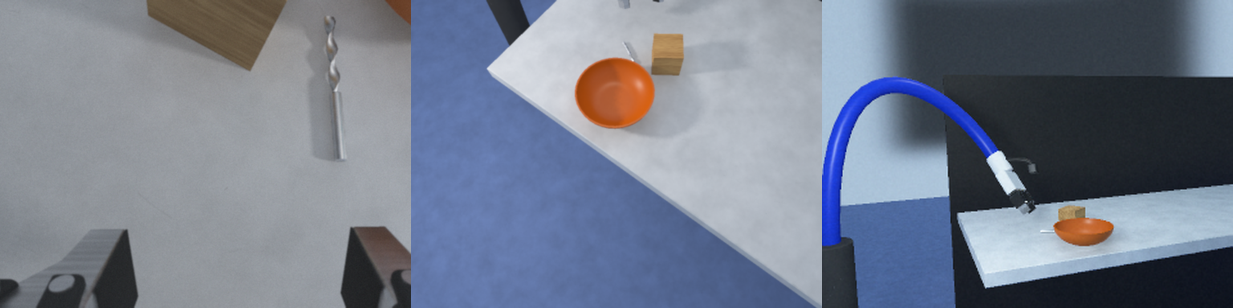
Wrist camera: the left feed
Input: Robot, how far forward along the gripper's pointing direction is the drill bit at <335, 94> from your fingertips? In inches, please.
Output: Approx. 2.9 inches.
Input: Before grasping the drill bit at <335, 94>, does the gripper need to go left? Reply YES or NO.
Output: NO
